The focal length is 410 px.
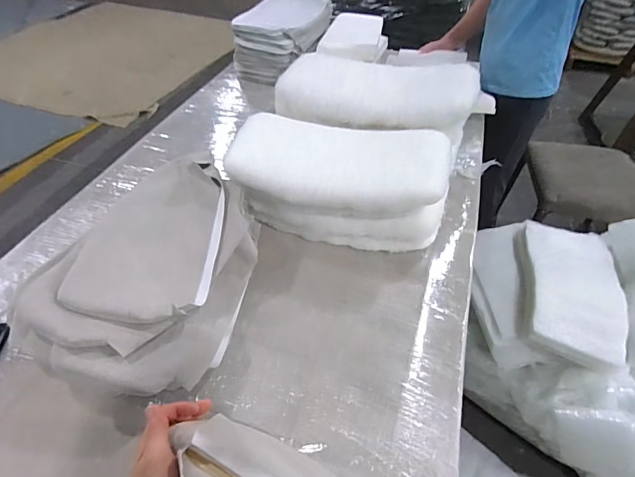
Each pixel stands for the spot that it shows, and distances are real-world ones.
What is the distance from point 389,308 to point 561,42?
1.06 metres

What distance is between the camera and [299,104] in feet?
3.13

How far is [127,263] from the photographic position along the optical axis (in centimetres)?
74.8

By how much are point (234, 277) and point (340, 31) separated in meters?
1.14

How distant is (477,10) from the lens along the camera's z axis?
4.855 ft

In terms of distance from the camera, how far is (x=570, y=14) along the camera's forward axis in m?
1.21

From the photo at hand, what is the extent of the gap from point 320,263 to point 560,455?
97.1 cm

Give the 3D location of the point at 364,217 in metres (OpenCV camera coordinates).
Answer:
(0.097, -0.044, 0.841)

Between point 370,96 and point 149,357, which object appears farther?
point 370,96

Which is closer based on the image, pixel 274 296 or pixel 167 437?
pixel 167 437

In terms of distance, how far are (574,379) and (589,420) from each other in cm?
11.4

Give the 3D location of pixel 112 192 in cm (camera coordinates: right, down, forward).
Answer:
(-56.1, -12.5, 111.0)

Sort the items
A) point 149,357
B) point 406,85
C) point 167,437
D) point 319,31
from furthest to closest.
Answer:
point 319,31, point 406,85, point 149,357, point 167,437

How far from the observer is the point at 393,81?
932mm

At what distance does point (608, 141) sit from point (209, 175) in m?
2.45

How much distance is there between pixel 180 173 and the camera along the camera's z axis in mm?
931

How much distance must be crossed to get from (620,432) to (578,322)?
289 mm

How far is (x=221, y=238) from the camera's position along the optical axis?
0.82m

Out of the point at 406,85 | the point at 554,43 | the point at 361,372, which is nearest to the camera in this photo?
the point at 361,372

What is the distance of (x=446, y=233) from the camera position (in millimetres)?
1079

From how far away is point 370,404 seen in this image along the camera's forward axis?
69.1 cm

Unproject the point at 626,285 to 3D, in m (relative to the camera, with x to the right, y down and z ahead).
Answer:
(1.008, 0.153, 1.323)

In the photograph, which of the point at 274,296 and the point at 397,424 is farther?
the point at 274,296
